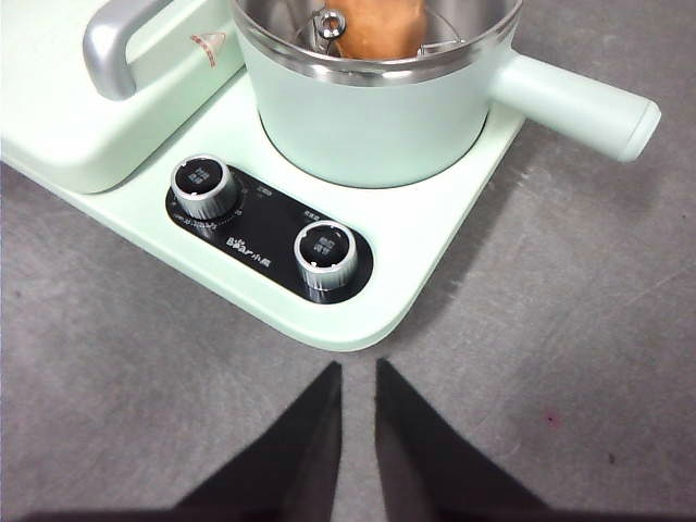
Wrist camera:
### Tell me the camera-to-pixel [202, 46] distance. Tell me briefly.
31.3 cm.

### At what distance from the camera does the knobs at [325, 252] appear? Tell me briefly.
25.7 cm.

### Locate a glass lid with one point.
No glass lid in view, so I can't say.

